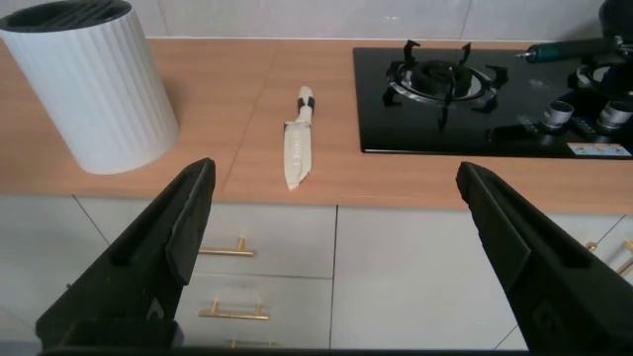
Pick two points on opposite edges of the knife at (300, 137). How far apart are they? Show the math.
True size ≈ 4.3 cm
Opposite edges: (284, 137), (311, 138)
Size in pixels = √((311 - 284)² + (138 - 137)²) = 27 px
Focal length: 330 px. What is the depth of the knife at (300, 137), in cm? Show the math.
Distance from the camera = focal length · true size / size in pixels = 330 · 4.3 / 27 = 52.6 cm
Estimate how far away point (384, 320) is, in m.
0.763
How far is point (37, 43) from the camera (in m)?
0.340
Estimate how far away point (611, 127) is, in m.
0.545
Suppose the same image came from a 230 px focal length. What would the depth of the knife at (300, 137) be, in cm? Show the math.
Distance from the camera = focal length · true size / size in pixels = 230 · 4.3 / 27 = 36.6 cm
